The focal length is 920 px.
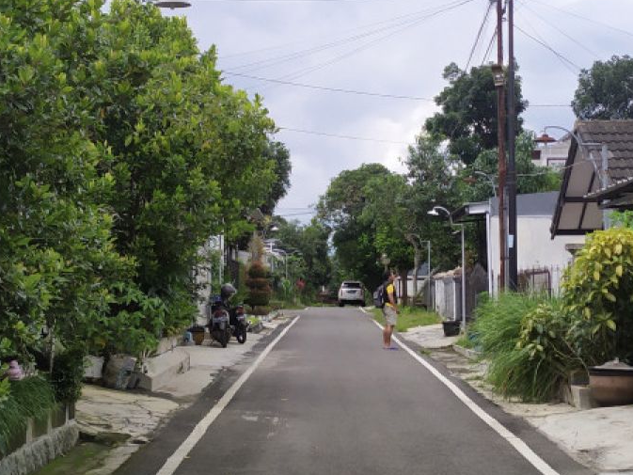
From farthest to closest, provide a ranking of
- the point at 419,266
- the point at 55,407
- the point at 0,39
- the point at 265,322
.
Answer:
the point at 419,266, the point at 265,322, the point at 55,407, the point at 0,39

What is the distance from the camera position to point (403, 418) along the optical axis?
11.8m

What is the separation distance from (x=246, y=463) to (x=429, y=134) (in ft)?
130

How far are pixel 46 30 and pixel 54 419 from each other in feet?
13.4

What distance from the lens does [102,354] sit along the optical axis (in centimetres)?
1425

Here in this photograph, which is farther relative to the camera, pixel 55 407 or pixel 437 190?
pixel 437 190

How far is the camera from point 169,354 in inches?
658

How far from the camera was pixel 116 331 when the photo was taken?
31.5 ft

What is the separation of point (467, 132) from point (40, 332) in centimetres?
4048

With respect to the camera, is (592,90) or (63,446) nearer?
(63,446)

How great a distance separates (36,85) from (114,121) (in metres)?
5.78

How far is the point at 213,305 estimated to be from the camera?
81.0ft

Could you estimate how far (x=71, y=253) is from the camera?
7637 mm

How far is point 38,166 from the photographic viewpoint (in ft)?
21.9

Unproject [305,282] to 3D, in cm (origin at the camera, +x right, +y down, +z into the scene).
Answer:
(-94, 377, 7725)

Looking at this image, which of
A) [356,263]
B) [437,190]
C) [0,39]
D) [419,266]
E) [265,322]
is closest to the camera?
[0,39]

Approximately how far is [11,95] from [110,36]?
2338 mm

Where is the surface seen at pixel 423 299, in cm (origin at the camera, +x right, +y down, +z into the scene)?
(596, 344, 5102)

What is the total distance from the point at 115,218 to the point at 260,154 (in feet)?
8.73

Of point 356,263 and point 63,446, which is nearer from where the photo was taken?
point 63,446

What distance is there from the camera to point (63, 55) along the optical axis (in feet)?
23.5

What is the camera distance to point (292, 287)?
63.8m

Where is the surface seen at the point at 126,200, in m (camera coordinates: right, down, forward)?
(-2.57, -0.50, 12.46)
